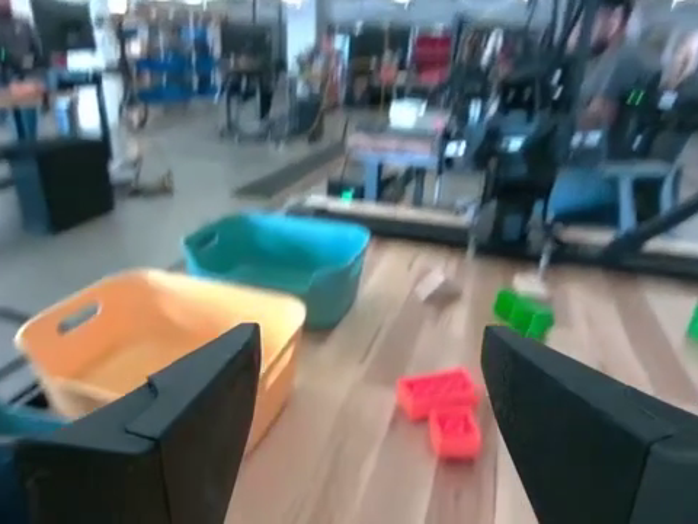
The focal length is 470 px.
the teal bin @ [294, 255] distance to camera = 64.5 centimeters
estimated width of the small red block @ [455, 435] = 3.8 centimeters
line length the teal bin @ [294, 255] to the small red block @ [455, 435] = 35.2 centimeters
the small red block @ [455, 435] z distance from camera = 36.2 centimeters
